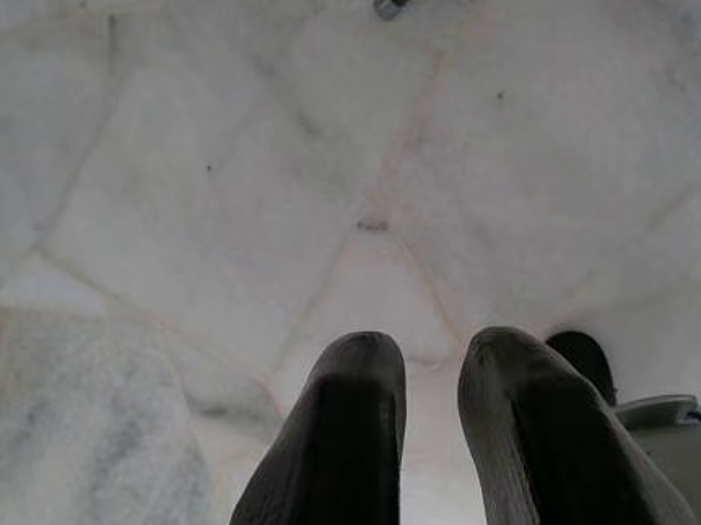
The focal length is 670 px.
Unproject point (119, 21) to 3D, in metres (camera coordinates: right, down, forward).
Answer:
(-0.273, -0.284, 0.818)

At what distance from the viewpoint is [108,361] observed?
0.771m

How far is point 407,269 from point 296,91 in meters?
0.228

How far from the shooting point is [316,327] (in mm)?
706

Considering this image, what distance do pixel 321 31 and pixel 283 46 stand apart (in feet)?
0.145

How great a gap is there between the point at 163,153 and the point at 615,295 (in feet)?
1.691

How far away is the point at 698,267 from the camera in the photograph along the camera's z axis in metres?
0.624

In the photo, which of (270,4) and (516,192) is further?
(270,4)

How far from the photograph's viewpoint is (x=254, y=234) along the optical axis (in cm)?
73.2

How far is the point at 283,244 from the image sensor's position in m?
0.722

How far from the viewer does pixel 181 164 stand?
0.766 metres

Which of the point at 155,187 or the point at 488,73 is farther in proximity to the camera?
the point at 155,187

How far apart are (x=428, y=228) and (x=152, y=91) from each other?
36.3cm

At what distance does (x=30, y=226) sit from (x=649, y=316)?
0.713m

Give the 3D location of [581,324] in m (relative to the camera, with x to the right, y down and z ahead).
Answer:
(0.228, 0.061, 0.643)

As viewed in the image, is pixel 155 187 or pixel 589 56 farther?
pixel 155 187

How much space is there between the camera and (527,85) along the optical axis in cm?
67.4

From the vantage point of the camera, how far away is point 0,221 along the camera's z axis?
2.760 feet

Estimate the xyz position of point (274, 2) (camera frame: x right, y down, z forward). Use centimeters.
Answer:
(-8.3, -28.4, 75.0)

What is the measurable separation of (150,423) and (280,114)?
1.227 feet

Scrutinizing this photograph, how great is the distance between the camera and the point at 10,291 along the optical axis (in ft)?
2.696
